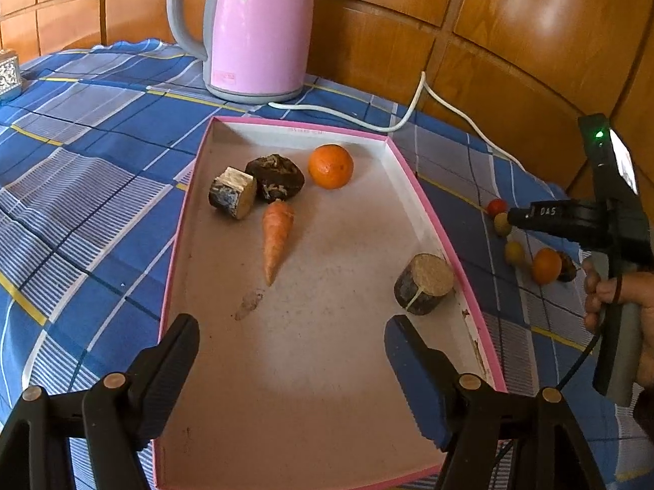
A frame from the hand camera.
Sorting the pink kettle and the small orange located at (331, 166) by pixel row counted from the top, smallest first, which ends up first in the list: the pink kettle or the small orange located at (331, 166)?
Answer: the pink kettle
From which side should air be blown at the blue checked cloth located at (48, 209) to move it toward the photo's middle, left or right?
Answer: left
